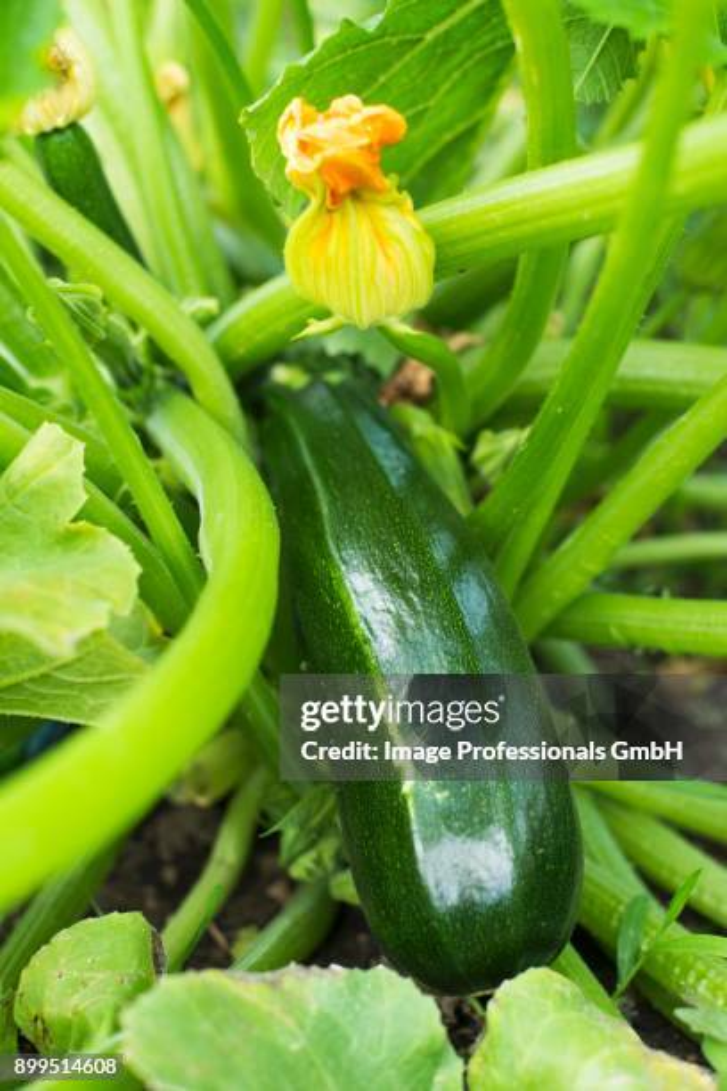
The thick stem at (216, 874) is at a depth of 74.8 cm.
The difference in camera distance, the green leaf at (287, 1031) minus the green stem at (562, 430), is -9.1 cm.
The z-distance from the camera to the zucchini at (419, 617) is 65.5 cm.
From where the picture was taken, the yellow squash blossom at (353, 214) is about 61.9 cm away.
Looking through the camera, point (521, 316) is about 72.8 cm away.
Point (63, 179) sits 75.2 cm from the camera.
